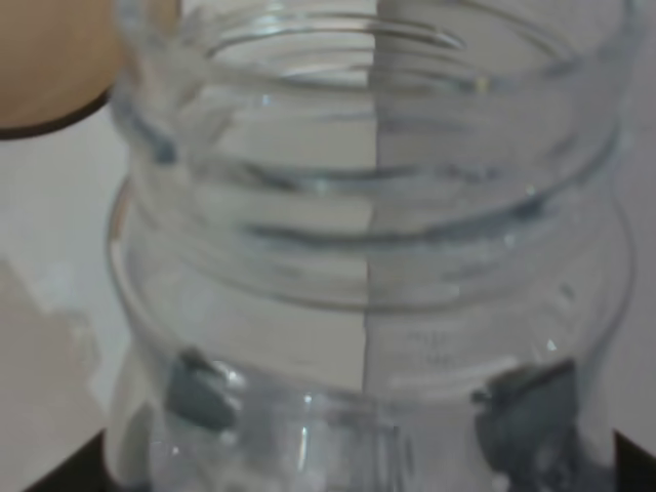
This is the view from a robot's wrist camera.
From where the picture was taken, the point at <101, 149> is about 22 cm away.
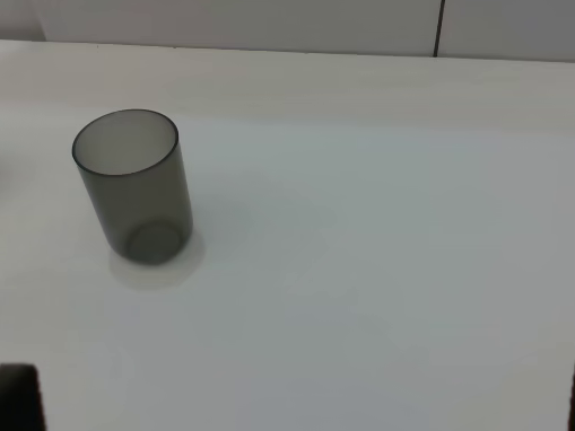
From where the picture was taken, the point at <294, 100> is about 62 cm away.
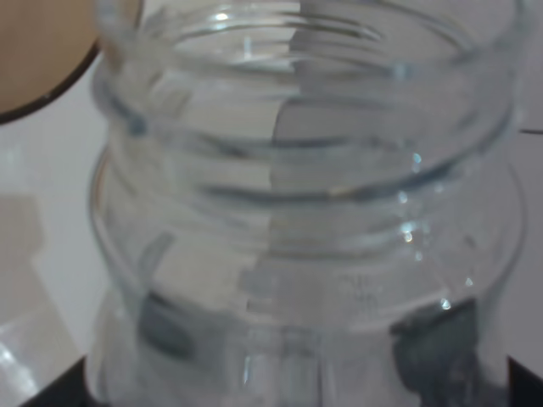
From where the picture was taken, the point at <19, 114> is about 19 cm away.
